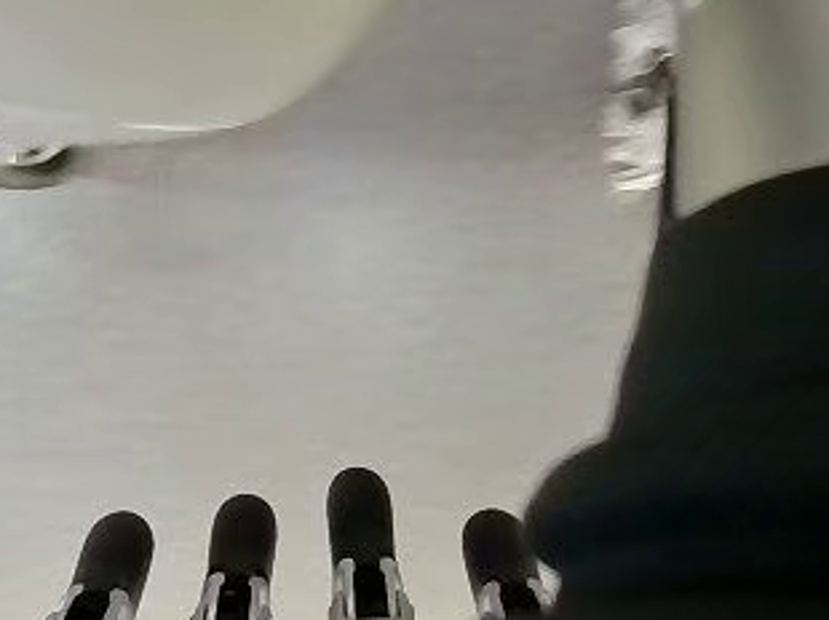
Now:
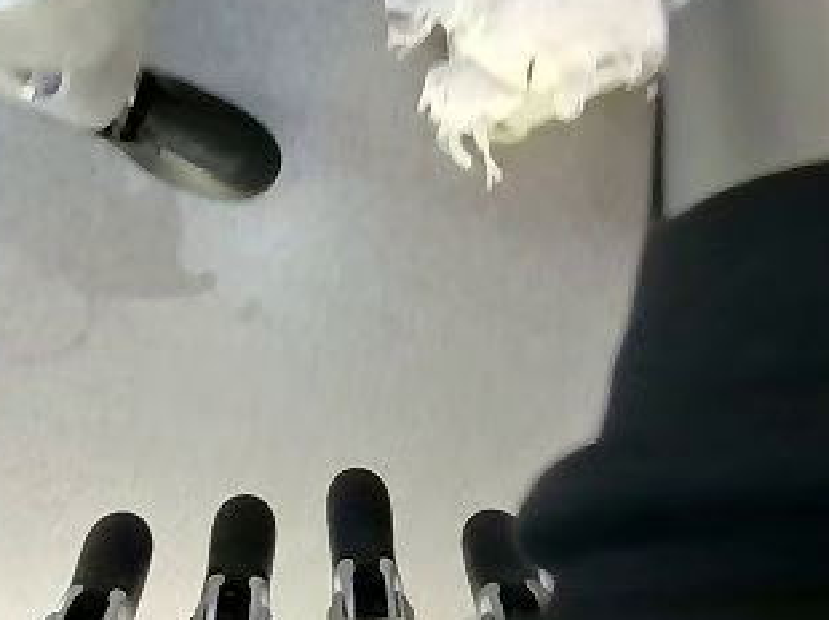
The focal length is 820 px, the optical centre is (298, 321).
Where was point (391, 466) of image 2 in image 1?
out of view
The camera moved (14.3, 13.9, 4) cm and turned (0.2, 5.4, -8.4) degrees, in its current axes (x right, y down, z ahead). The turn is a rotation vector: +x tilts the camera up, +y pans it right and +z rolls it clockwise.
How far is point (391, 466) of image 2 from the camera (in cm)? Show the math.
Same point in image 1: out of view, so can't triangulate
Depth ~ 51.2 cm
